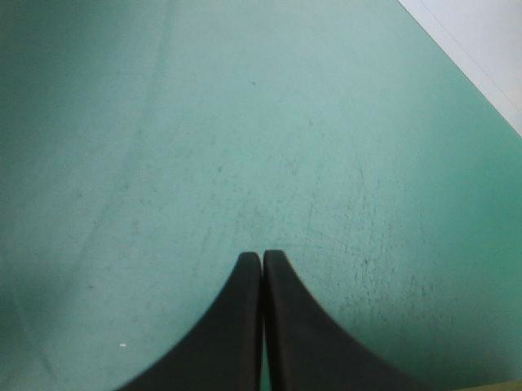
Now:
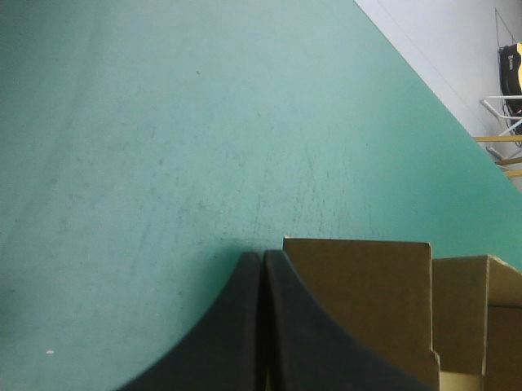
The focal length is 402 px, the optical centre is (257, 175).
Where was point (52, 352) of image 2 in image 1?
[124, 345]
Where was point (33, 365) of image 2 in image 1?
[108, 357]
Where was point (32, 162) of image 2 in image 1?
[108, 169]
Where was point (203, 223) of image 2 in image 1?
[258, 228]
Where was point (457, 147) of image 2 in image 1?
[512, 154]
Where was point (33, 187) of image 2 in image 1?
[109, 192]
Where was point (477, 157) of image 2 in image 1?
out of view
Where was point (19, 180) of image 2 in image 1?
[97, 185]
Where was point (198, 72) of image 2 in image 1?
[254, 83]
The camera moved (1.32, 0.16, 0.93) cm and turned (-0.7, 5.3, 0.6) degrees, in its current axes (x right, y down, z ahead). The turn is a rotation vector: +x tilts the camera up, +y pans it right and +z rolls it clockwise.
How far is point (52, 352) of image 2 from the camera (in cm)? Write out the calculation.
Match in image 1: (124, 345)
Lens distortion: small
Corrected for the turn = (124, 345) rotated by (0.7, -5.3, -0.6) degrees = (84, 347)
Shift in x = 84 − 52 = 32 px
Pixels from centre = 84 − 257 = -173 px
Depth = (focal length × move right − pixels from centre × move ahead) / shift = (402 × 1.32 − (-173) × 0.93) / 32 = (530.64 − (-160.89)) / 32 = 691.53 / 32 = 21.6 cm
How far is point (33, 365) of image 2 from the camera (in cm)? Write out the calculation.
Match in image 1: (108, 357)
Lens distortion: small
Corrected for the turn = (108, 357) rotated by (0.7, -5.3, -0.6) degrees = (67, 360)
Shift in x = 67 − 33 = 34 px
Pixels from centre = 67 − 257 = -190 px
Depth = (focal length × move right − pixels from centre × move ahead) / shift = (402 × 1.32 − (-190) × 0.93) / 34 = (530.64 − (-176.7)) / 34 = 707.34 / 34 = 20.8 cm
